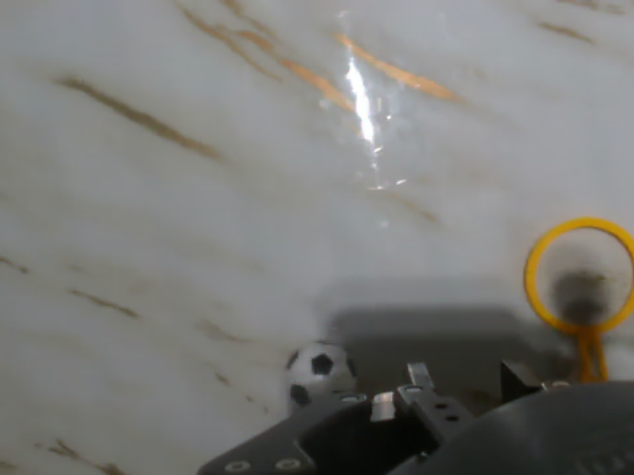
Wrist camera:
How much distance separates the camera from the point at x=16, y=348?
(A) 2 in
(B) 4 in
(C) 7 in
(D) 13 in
D
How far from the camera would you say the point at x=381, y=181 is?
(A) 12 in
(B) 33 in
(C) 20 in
A
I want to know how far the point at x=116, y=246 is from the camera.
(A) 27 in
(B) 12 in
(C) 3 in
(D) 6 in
B
